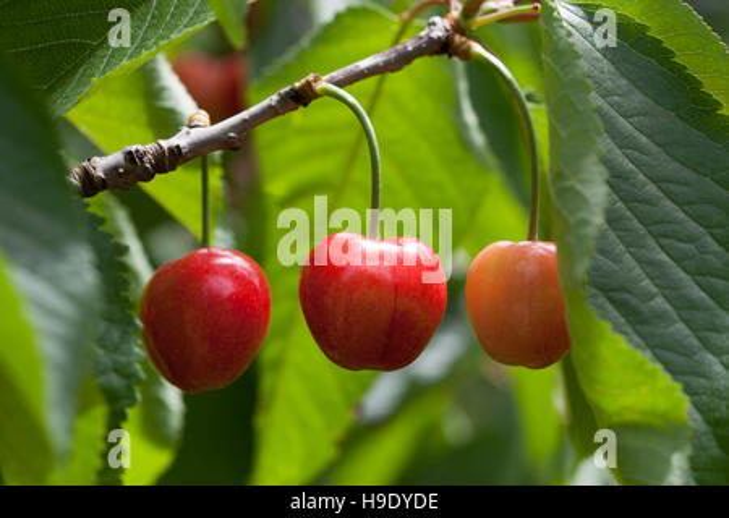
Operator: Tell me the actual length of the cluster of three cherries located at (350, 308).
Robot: 6.4 cm
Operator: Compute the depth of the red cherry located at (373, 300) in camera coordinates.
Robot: 22.1 cm
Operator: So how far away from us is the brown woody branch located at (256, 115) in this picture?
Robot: 22.7 cm
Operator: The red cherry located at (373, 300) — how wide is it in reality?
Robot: 2.2 cm
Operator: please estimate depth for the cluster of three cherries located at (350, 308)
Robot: 22.1 cm
